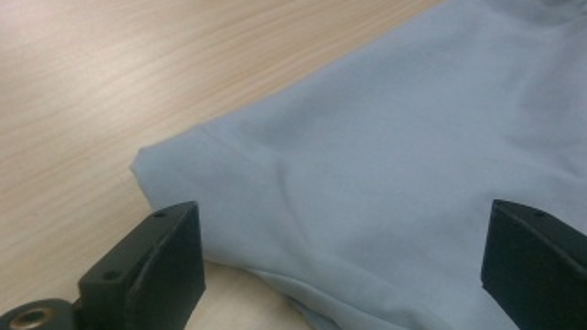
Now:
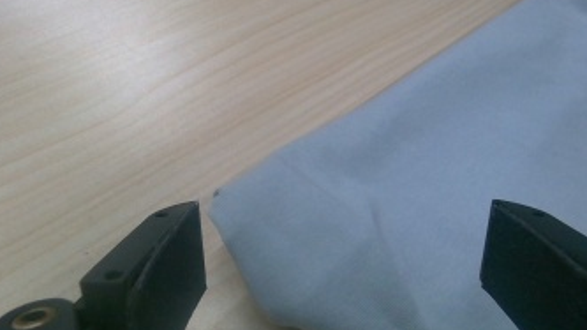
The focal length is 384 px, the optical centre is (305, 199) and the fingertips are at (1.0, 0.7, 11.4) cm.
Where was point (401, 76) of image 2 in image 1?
[324, 67]
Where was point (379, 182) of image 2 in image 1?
[291, 148]
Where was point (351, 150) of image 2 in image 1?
[266, 122]
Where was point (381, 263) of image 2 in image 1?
[280, 204]
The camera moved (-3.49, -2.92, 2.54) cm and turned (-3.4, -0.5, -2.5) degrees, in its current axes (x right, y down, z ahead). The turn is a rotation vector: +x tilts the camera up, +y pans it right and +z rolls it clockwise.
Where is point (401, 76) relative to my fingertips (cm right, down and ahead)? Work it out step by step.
Match in image 1: (324, 67)
Lens distortion: small
With the camera's turn undone = (324, 67) rotated by (3.4, 0.5, 2.5) degrees = (334, 42)
Disparity in x = 334 − 401 = -67 px
Pixels from centre = 334 − 305 = 29 px
Depth = (focal length × move right − pixels from centre × move ahead) / disparity = (384 × (-3.49) − 29 × 2.54) / (-67) = (-1340.16 − 73.66) / (-67) = -1413.82 / (-67) = 21.1 cm
Right of the camera = (x − centre x) × depth / focal length = (401 − 305) × 21.1 / 384 = 5.3 cm
Down from the camera = (y − centre y) × depth / focal length = (76 − 199) × 21.1 / 384 = -6.8 cm
From the fingertips = (right, down, depth) − fingertips = (5.3, -6.8, 21.1) − (1.0, 0.7, 11.4) = (4.3, -7.5, 9.7) cm
If I closed now, would that point be between the fingertips? no
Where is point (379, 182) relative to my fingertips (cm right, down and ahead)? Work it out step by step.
Match in image 1: (291, 148)
Lens distortion: small
With the camera's turn undone = (291, 148) rotated by (3.4, 0.5, 2.5) degrees = (297, 124)
Disparity in x = 297 − 379 = -82 px
Pixels from centre = 297 − 305 = -8 px
Depth = (focal length × move right − pixels from centre × move ahead) / disparity = (384 × (-3.49) − (-8) × 2.54) / (-82) = (-1340.16 − (-20.32)) / (-82) = -1319.84 / (-82) = 16.1 cm
Right of the camera = (x − centre x) × depth / focal length = (379 − 305) × 16.1 / 384 = 3.1 cm
Down from the camera = (y − centre y) × depth / focal length = (182 − 199) × 16.1 / 384 = -0.7 cm
From the fingertips = (right, down, depth) − fingertips = (3.1, -0.7, 16.1) − (1.0, 0.7, 11.4) = (2.1, -1.4, 4.7) cm
If I closed now, would that point be between the fingertips? no
